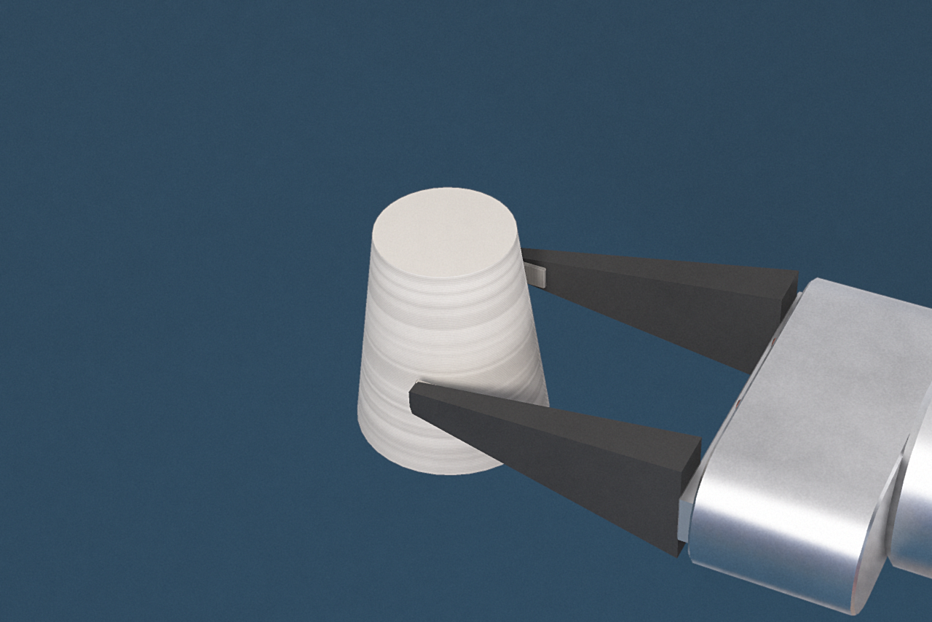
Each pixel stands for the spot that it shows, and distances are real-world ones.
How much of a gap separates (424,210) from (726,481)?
15.2 cm

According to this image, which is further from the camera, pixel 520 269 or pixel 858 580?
pixel 520 269

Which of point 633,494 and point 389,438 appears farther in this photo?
point 389,438

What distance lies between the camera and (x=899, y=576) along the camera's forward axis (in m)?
2.29

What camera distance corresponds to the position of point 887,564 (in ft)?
7.55

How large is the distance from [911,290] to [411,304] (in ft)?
6.73

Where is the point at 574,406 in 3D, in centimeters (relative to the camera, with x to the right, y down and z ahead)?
(13.1, 11.5, 248.1)

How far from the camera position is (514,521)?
2332 millimetres

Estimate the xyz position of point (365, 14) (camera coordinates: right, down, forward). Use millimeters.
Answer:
(-152, -449, 3137)

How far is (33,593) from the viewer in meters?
2.23

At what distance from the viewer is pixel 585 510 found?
234.8cm

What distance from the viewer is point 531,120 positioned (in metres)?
2.94

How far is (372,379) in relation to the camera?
741 mm

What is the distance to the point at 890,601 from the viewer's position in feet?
7.41

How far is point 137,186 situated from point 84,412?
0.45m

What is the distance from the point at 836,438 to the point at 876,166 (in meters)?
2.28

